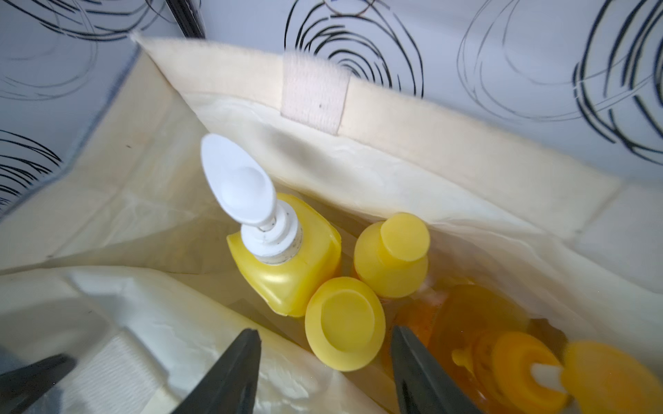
Up or down in my own frame, to aim at the white pump at (240, 183)? The answer is up.
Give the along-axis distance from the fingertip plane to the white pump at (240, 183). No need to be exact. 0.03 m or so.
How far left/right must the TCP travel to sit in line with the white pump at (240, 183)? No need to be exact. That's 0.04 m left.
